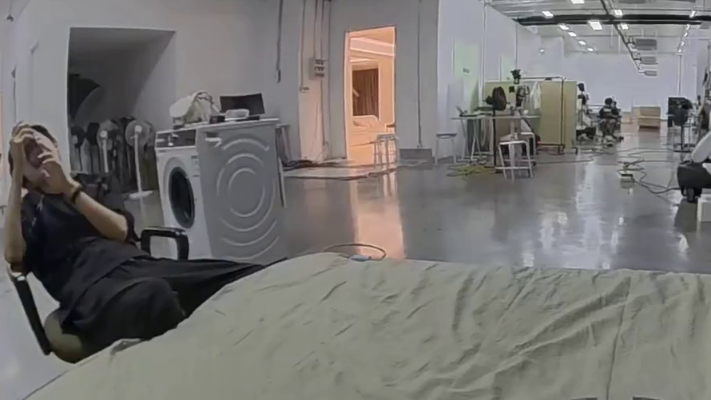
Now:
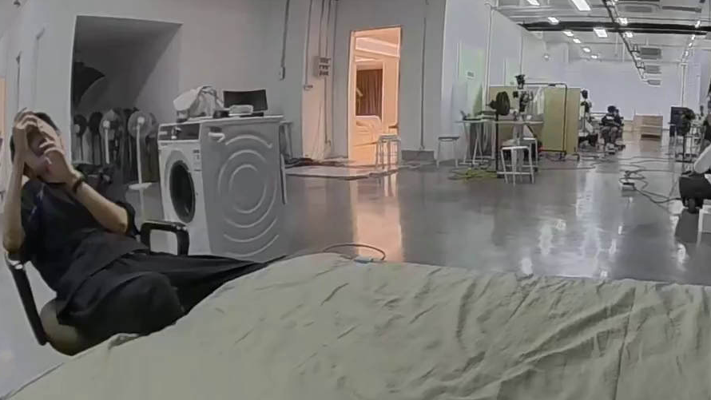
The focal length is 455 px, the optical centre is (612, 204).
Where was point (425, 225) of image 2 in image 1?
[425, 222]
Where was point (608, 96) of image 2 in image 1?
[605, 88]
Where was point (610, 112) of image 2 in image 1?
[608, 105]
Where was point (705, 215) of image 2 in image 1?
[704, 204]
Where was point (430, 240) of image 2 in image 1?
[430, 237]
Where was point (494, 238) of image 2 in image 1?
[495, 233]
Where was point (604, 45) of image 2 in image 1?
[599, 37]
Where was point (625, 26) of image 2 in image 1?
[619, 18]
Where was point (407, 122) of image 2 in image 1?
[405, 121]
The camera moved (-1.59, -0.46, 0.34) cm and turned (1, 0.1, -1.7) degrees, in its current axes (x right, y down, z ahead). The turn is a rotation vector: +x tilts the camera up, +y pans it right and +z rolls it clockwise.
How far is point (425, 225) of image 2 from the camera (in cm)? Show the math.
In image 1: (425, 222)
Lens distortion: too large to triangulate
Depth by eye ≈ 359.4 cm
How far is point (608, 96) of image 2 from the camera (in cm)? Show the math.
In image 1: (605, 88)
Lens distortion: small
With the camera's turn undone = (605, 88) rotated by (-1, -0.1, 1.7) degrees = (608, 96)
Disparity in x = 608 - 608 = 0 px, too small to triangulate
Depth by eye ≈ 738.8 cm
